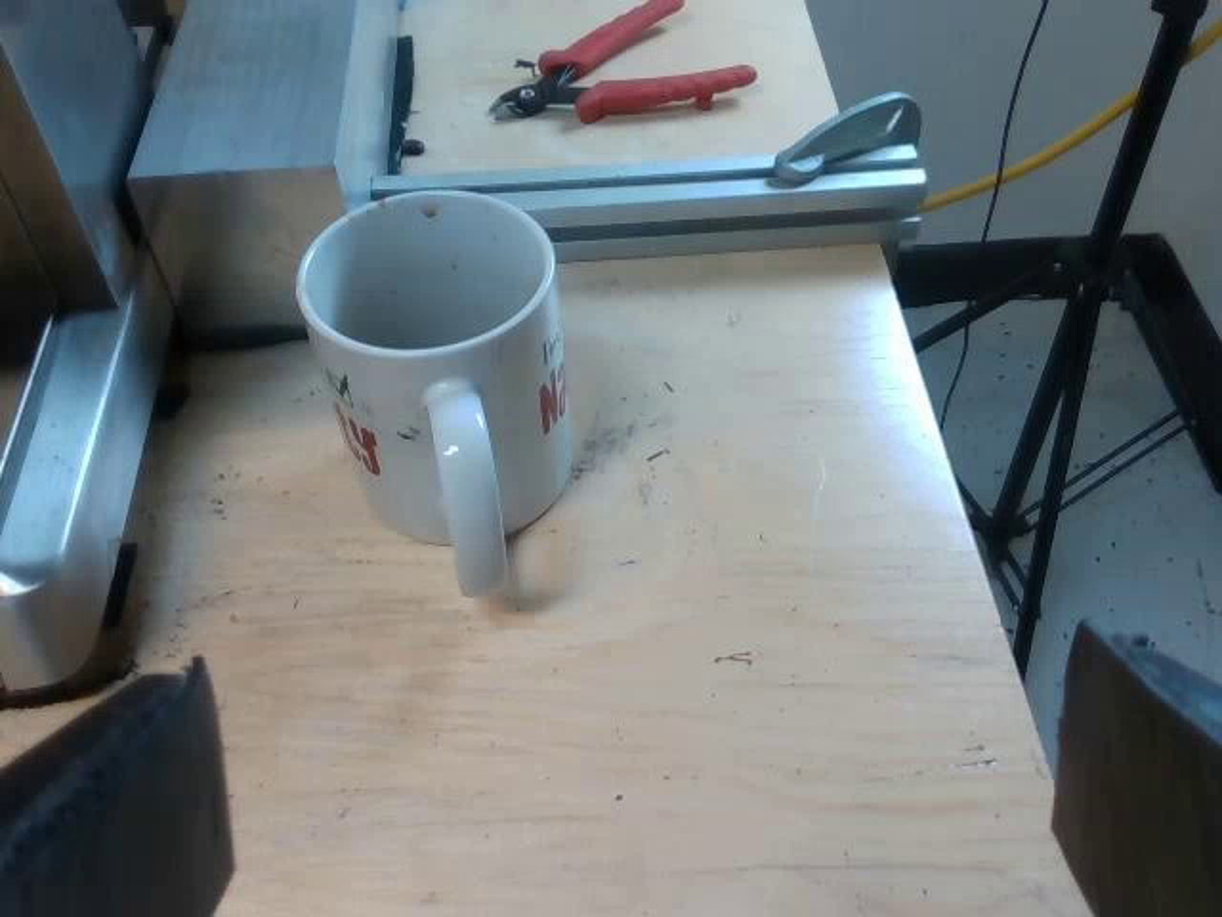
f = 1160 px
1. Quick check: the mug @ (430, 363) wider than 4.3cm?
Yep.
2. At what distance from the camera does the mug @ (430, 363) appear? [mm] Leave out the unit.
358
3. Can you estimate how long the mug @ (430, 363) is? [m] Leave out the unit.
0.124
